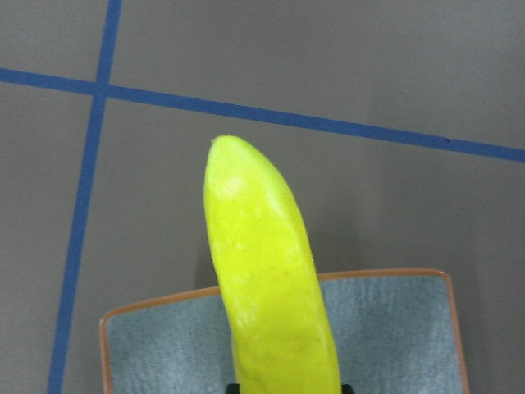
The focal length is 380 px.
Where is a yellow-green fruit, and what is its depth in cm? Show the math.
Location: (283, 348)
Endpoints: (217, 277), (312, 258)
Apparent span = √((312 − 217)² + (277 − 258)²) = 97 px
True span ≈ 3.8 cm
Depth = focal length × true span / apparent span = 380 × 3.8 / 97 = 14.9 cm
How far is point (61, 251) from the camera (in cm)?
27.9
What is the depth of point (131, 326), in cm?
21.7
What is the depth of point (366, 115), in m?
0.30
